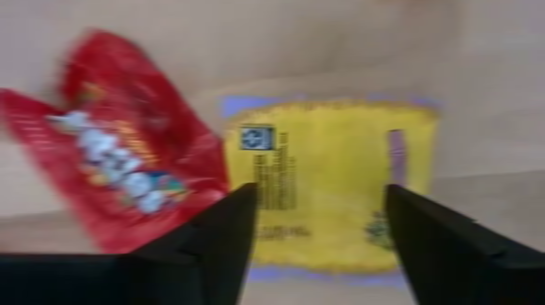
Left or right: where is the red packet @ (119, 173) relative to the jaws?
left

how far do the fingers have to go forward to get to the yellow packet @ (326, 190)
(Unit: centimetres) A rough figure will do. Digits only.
1

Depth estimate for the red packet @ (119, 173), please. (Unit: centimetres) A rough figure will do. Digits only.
12

